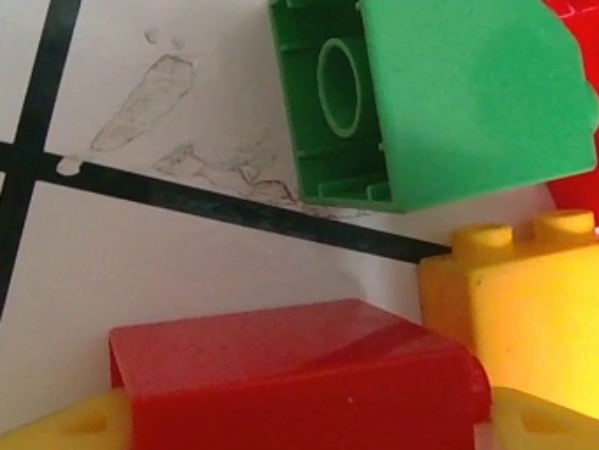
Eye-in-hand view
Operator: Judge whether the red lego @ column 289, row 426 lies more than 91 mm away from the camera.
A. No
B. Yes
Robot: A.
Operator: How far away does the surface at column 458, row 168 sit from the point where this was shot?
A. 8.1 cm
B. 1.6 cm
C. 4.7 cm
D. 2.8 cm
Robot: A.
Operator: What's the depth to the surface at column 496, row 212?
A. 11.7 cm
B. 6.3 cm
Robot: A.
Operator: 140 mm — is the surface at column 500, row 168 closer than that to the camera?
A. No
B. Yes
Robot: B.
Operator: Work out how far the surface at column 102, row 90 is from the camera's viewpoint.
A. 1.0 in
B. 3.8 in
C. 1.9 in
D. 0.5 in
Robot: B.
